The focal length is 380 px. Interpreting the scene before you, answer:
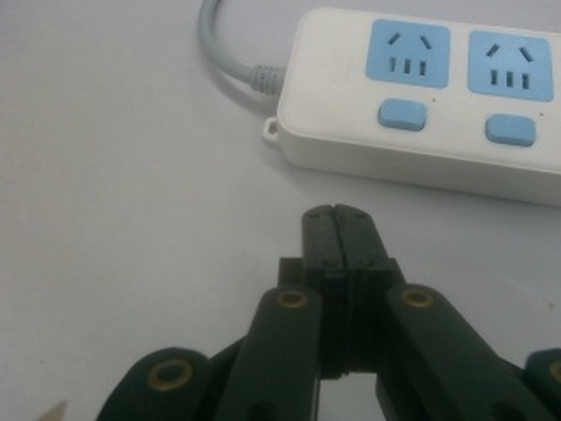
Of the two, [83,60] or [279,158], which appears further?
[83,60]

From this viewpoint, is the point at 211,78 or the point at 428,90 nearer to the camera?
the point at 428,90

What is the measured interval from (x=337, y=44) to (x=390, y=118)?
44 millimetres

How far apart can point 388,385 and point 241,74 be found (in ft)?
0.488

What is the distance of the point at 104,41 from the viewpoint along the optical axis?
214 mm

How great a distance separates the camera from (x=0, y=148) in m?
0.194

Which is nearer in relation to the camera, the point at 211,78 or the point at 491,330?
the point at 491,330

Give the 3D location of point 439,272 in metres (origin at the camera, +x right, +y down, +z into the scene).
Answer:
(0.066, 0.026, 0.155)

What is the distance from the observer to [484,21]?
19.9 cm

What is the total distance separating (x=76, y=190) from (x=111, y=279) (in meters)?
0.048

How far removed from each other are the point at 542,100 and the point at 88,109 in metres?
0.209

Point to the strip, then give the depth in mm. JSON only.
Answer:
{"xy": [489, 106], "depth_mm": 147}

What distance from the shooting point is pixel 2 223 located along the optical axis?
179 millimetres

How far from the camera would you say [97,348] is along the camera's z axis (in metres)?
0.156

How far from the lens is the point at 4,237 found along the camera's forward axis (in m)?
0.176

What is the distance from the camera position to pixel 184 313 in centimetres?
15.8

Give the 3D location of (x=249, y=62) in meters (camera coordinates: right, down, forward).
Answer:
(-0.016, -0.078, 0.201)

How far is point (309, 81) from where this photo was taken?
15.8 cm
